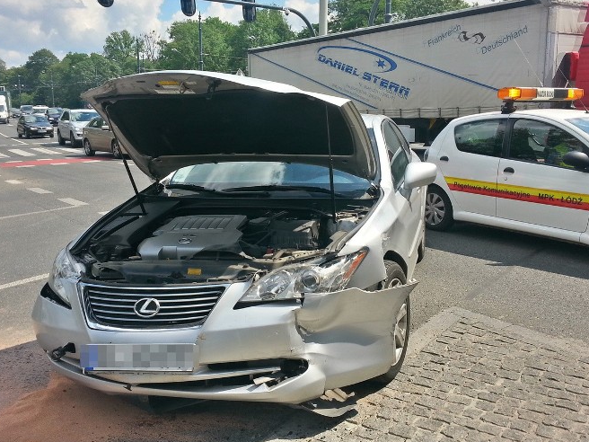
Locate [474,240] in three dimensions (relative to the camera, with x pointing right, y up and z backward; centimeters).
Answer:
(228, -24, -714)

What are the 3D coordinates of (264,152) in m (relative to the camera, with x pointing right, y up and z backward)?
(-0.25, 0.57, -4.58)

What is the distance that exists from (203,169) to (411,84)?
11682 mm

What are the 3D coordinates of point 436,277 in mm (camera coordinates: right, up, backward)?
(1435, -566, -5665)

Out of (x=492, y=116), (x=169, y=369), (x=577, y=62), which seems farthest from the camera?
(x=577, y=62)

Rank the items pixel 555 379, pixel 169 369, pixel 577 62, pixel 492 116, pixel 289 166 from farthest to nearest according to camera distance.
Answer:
pixel 577 62
pixel 492 116
pixel 289 166
pixel 555 379
pixel 169 369

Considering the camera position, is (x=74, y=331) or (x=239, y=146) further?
(x=239, y=146)

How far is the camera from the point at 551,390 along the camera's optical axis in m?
3.37

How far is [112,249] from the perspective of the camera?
3.64m

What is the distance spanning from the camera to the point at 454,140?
7.43 m

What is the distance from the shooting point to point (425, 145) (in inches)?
636

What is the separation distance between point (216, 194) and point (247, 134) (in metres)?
0.53

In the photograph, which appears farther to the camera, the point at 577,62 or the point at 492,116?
the point at 577,62

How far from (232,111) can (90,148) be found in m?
18.5

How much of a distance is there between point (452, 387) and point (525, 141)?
4165 mm

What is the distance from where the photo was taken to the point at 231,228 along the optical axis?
3740 millimetres

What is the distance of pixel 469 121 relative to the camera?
733cm

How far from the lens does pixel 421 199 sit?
530cm

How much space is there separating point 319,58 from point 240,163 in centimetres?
1407

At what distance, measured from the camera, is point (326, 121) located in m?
3.63

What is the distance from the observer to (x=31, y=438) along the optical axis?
295 centimetres

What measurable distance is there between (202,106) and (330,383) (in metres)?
2.15

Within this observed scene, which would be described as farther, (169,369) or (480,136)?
(480,136)
